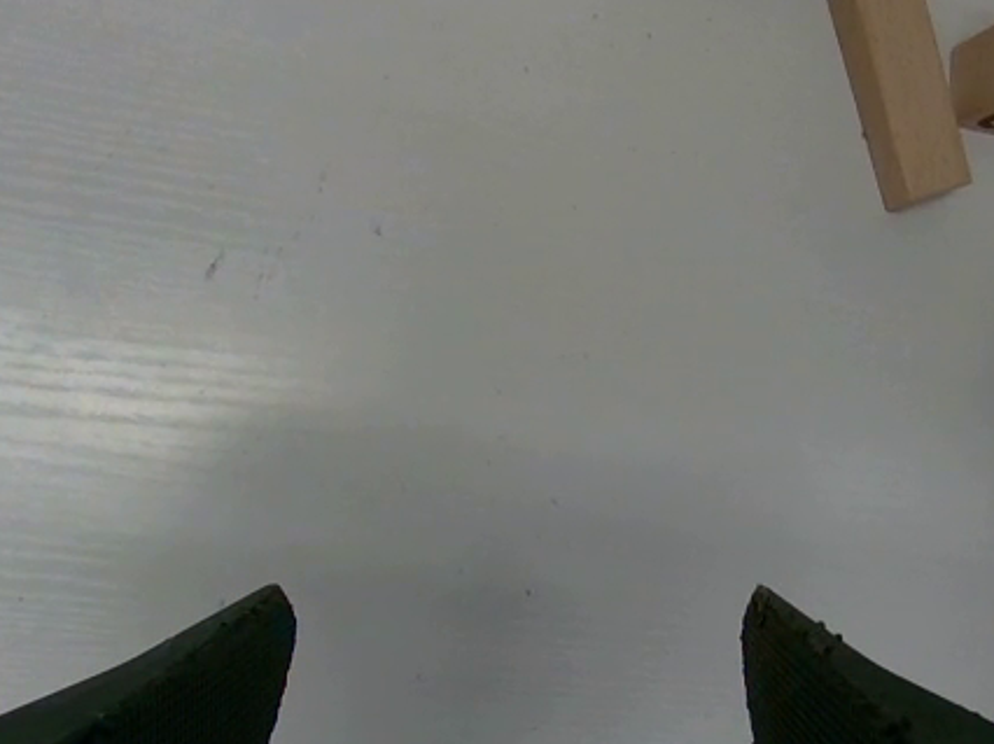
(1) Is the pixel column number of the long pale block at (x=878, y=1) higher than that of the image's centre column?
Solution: yes
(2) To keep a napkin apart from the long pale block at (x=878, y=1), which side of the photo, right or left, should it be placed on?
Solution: left
